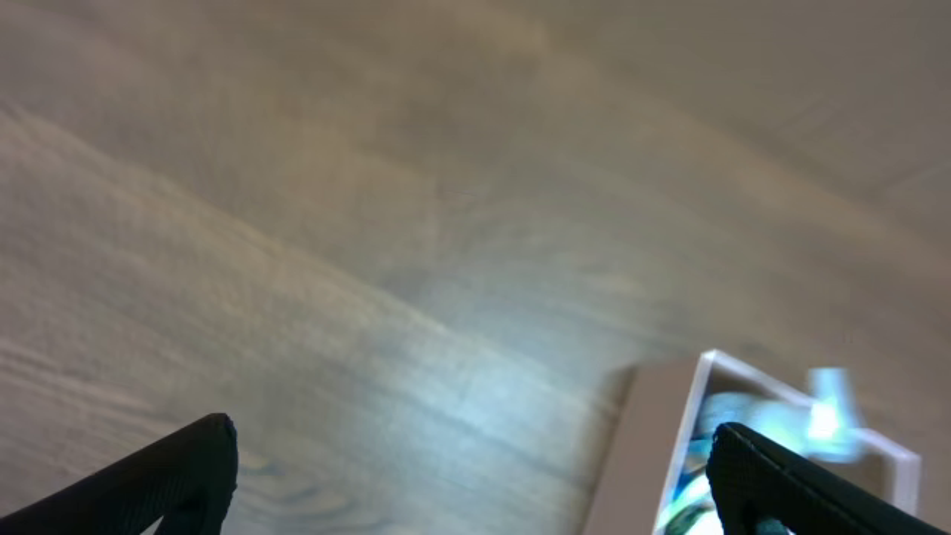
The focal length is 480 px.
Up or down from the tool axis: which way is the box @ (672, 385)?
down
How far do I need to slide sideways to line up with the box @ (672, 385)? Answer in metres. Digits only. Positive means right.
0.154
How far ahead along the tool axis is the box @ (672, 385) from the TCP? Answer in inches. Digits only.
9.1
